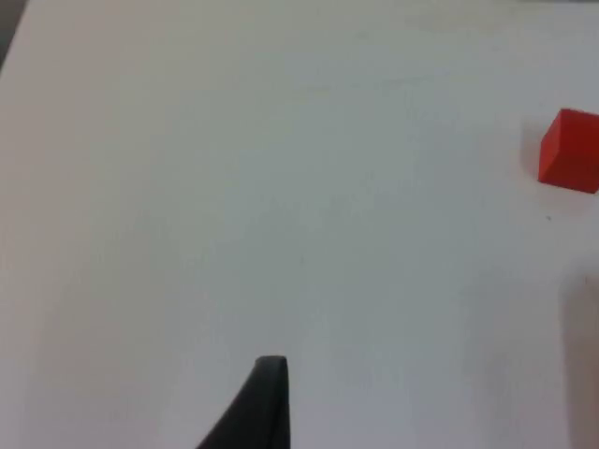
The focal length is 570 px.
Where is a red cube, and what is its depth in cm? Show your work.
Pixel: (569, 152)
Edges: (567, 188), (572, 109)
Apparent size = √((572 − 567)² + (188 − 109)²) = 79 px
Physical size ≈ 6.6 cm
Depth = focal length × physical size / apparent size = 570 × 6.6 / 79 = 47.6 cm
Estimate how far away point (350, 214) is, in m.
0.49
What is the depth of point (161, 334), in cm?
43.4
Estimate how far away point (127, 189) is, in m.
0.50
